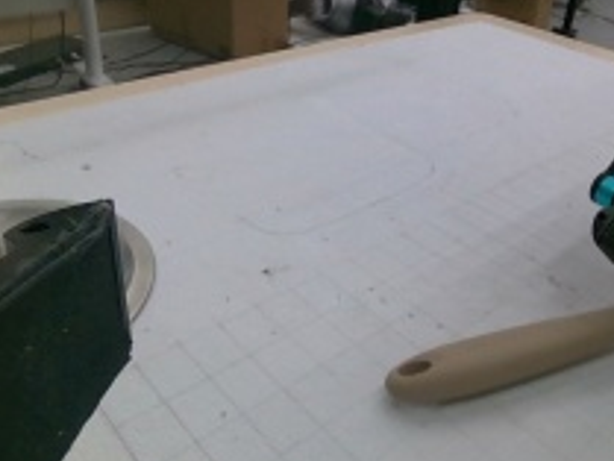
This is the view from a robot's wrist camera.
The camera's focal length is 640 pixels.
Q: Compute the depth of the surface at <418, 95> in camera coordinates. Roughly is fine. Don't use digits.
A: fifty-five centimetres
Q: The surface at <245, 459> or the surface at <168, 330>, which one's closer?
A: the surface at <245, 459>
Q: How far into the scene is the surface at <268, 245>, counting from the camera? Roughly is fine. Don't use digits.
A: thirty-five centimetres
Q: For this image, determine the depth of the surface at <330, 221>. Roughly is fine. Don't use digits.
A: thirty-seven centimetres
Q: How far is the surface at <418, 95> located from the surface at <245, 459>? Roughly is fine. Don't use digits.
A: thirty-nine centimetres
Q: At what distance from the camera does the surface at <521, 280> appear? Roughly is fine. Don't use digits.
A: thirty-three centimetres
